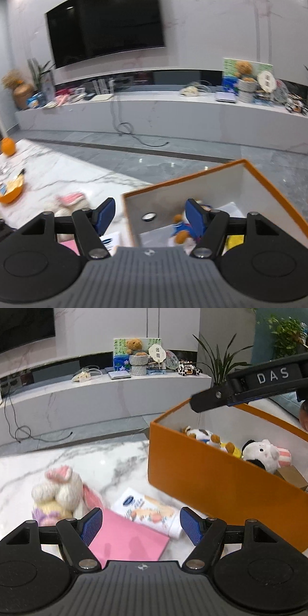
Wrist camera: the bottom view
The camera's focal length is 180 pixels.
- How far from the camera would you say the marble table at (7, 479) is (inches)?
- 11.9 in
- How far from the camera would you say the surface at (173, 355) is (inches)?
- 54.7 in
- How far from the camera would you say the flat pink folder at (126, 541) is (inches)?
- 8.3 in
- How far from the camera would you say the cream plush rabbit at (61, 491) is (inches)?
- 8.2 in
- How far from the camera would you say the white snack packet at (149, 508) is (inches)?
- 9.9 in
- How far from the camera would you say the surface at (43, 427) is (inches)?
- 45.5 in
